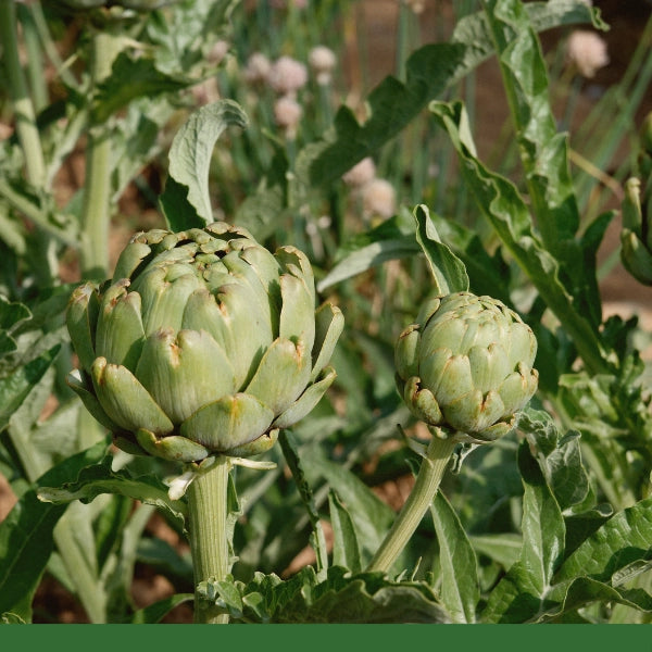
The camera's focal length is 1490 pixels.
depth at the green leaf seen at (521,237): 30.7 inches.
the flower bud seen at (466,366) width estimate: 2.4 inches.
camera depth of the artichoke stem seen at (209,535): 25.0 inches.
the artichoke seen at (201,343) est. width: 4.2 inches.
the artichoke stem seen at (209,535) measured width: 0.6 inches.
